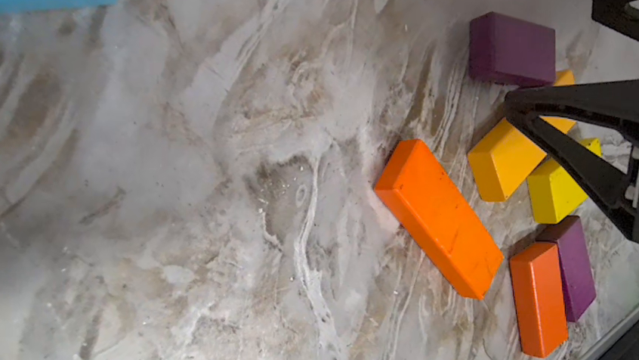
### Judging by the image, how wide do you think the orange block at (415, 189) is (millimeters)? Answer in a sentence.
I'd estimate 34 mm.

### The purple block at (511, 47) — depth (millimeters)? Answer in a sentence.
The purple block at (511, 47) sits about 270 mm away.

### Check which of the orange block at (415, 189) and the yellow block at (557, 195) is farther from the camera. Answer in a sentence.
That would be the yellow block.

